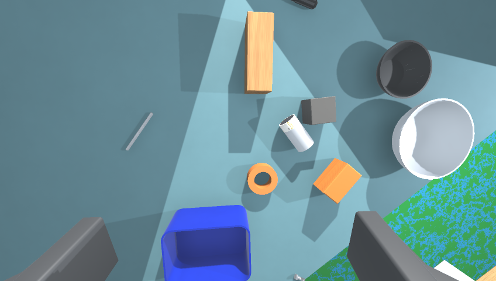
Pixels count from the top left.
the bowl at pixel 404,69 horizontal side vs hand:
right
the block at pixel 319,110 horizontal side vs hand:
right
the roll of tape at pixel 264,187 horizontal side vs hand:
right
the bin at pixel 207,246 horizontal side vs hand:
left
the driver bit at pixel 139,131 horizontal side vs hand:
left
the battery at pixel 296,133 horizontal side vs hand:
right
